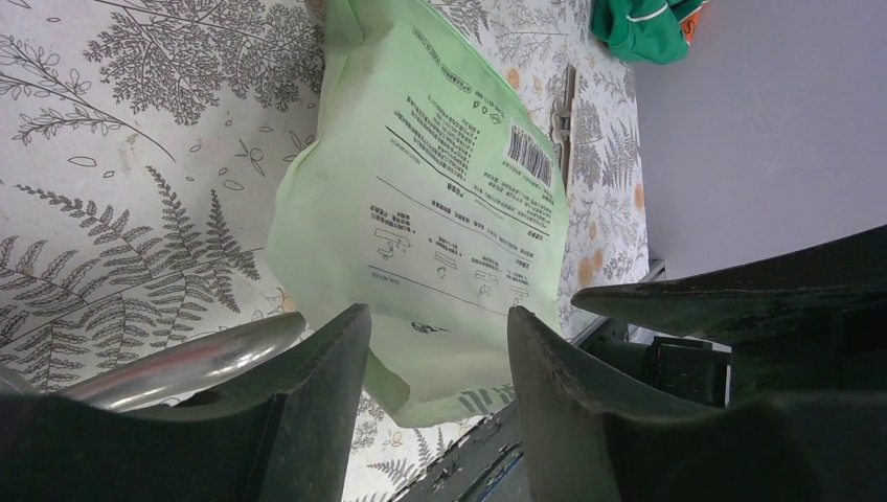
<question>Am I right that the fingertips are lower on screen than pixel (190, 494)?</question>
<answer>no</answer>
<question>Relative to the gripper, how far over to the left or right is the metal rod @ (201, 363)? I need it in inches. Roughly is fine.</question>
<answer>4 inches left</answer>
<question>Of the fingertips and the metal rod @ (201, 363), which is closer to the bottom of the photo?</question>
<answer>the metal rod @ (201, 363)</answer>
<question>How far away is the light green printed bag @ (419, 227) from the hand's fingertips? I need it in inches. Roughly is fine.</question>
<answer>5 inches</answer>
